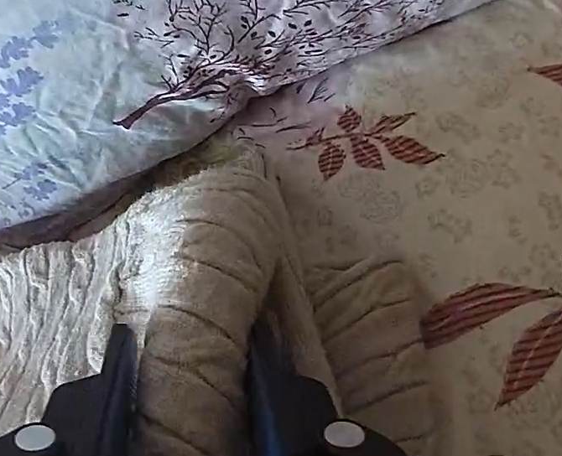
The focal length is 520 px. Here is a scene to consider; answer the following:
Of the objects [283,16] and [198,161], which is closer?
[283,16]

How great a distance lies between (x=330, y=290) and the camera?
0.512ft

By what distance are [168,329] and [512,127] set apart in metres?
0.117

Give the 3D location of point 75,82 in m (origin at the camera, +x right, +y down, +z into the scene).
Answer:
(-0.067, -0.048, 0.156)

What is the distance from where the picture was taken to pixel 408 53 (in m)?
0.179

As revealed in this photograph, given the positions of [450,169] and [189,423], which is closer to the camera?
[189,423]

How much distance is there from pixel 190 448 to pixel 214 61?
11.8 cm

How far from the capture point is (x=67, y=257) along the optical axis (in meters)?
0.186

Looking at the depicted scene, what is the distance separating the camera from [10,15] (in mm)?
129

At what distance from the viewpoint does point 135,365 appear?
4.29 inches

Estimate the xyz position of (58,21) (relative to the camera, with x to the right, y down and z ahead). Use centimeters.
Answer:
(-6.4, -6.1, 13.4)

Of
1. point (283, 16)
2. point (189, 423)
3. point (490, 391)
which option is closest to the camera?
point (189, 423)

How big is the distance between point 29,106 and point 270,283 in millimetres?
105

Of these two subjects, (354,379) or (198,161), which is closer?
(354,379)

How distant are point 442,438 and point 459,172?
0.077 metres

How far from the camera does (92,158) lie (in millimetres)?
196

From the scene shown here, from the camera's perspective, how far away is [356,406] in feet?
0.430

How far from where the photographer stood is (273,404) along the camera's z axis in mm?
90

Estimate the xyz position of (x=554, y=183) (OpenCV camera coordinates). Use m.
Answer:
(0.080, -0.012, 0.135)

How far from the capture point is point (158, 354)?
11.0 centimetres

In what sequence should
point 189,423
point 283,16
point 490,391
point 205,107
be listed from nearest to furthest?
point 189,423 → point 490,391 → point 283,16 → point 205,107

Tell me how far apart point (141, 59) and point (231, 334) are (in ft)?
0.304
